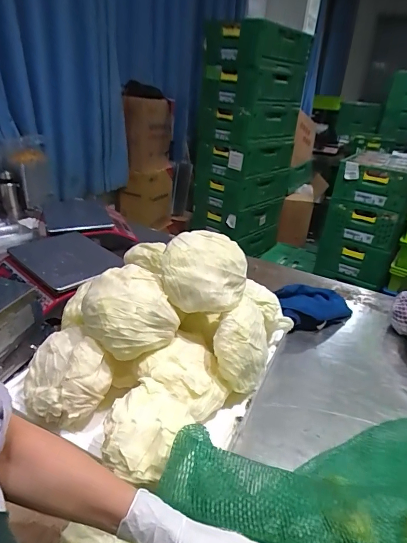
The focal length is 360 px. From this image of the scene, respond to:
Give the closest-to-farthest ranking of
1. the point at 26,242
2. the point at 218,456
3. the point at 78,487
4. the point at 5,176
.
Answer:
the point at 78,487 → the point at 218,456 → the point at 26,242 → the point at 5,176

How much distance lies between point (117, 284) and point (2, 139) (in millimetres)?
1266

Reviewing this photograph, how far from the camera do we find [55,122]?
174.5 centimetres

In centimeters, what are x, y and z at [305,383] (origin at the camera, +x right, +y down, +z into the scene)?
(22.7, 25.0, 79.6)

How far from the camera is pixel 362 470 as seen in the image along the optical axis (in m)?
0.596

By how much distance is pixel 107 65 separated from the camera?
1.874 meters

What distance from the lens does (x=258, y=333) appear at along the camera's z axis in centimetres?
66.6

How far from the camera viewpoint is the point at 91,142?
6.459 feet

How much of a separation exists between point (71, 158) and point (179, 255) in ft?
4.809

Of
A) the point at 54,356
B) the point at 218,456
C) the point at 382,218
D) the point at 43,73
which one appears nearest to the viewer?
the point at 218,456

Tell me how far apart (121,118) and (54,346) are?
1721 mm

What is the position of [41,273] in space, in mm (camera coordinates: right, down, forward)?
(-405, 6, 894)

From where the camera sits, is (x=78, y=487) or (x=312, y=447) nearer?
(x=78, y=487)

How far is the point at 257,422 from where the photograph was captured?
2.231 feet

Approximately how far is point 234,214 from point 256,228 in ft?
0.800

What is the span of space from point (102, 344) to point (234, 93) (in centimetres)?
174.5

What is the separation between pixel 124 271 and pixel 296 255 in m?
2.029

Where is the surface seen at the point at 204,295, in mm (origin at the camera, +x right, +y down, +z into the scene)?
(1, 41, 625)

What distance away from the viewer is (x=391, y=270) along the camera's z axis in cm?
186.4

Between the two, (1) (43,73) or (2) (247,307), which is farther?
(1) (43,73)

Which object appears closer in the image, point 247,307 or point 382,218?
point 247,307

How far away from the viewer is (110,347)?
0.595 m

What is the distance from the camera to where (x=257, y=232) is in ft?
8.155
